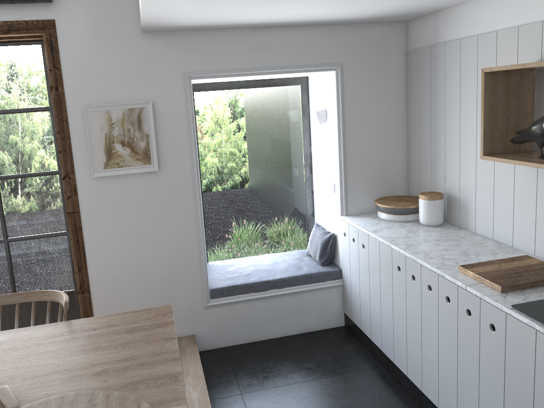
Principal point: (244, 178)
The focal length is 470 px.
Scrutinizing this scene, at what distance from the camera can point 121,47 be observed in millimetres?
3050

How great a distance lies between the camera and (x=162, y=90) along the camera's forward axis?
3142 mm

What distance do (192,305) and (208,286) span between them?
0.18 m

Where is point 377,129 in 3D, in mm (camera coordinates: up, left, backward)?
(367, -991, -3515)

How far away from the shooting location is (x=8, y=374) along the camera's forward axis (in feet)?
5.59

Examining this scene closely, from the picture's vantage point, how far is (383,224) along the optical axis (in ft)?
10.7

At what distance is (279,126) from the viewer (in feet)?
13.0

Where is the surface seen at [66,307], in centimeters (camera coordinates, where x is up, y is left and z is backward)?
(-59, 83, -217)

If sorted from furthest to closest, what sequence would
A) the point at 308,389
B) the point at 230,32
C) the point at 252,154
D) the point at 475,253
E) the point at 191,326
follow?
the point at 252,154, the point at 191,326, the point at 230,32, the point at 308,389, the point at 475,253

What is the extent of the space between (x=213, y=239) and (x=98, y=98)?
155cm

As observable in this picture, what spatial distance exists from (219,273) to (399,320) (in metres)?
1.44

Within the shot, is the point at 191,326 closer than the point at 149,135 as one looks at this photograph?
No

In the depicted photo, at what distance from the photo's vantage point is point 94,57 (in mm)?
3024

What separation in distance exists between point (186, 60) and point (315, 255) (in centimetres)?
183

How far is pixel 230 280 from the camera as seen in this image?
3561mm

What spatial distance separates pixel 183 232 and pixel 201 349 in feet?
2.99

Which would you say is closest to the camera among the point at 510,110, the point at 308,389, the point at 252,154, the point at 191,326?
the point at 510,110

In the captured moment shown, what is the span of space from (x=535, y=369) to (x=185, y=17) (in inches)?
92.7

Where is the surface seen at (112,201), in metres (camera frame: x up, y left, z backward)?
(-0.15, 0.90, -3.18)

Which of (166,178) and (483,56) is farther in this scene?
(166,178)

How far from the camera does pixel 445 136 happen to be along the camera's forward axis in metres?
3.12

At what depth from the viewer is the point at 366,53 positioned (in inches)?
134

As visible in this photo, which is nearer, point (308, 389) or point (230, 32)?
point (308, 389)
